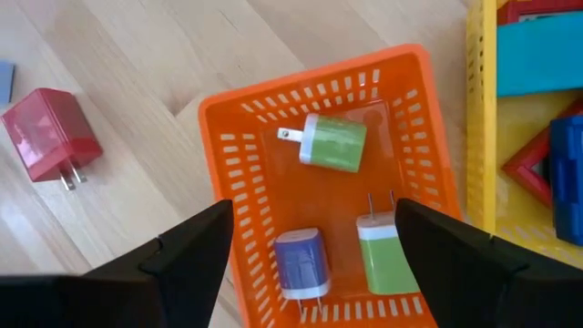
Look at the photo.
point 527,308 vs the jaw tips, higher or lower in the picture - Lower.
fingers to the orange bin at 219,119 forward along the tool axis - 2.5 inches.
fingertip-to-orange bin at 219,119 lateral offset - 1.9 inches left.
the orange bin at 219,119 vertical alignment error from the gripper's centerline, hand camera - 0.8 inches up.
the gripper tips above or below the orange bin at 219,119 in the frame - Below.
